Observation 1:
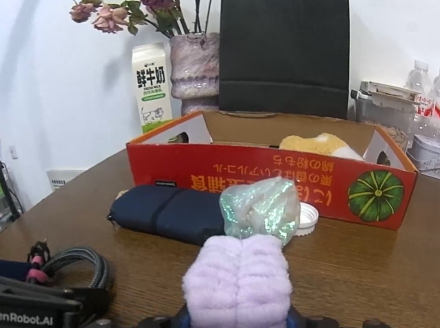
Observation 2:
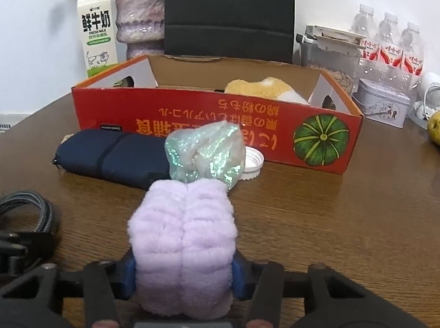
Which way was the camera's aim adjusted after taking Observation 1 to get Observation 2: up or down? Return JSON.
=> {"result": "down"}
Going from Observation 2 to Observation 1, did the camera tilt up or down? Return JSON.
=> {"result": "up"}
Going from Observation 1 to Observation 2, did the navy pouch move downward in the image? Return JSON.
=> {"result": "no"}
